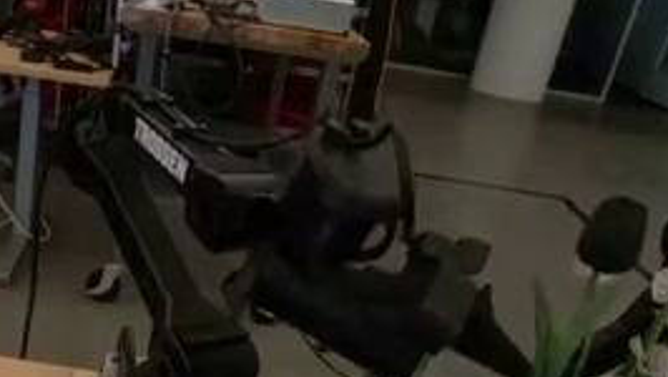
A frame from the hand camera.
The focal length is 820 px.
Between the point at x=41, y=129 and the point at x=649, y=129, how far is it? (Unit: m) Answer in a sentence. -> The point at x=649, y=129 and the point at x=41, y=129 are 4.74 m apart.
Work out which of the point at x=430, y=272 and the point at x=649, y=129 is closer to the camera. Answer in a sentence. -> Comparing the point at x=430, y=272 and the point at x=649, y=129, the smaller distance from the camera belongs to the point at x=430, y=272.
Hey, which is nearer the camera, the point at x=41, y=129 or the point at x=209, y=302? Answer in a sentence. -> Comparing the point at x=41, y=129 and the point at x=209, y=302, the smaller distance from the camera belongs to the point at x=209, y=302.
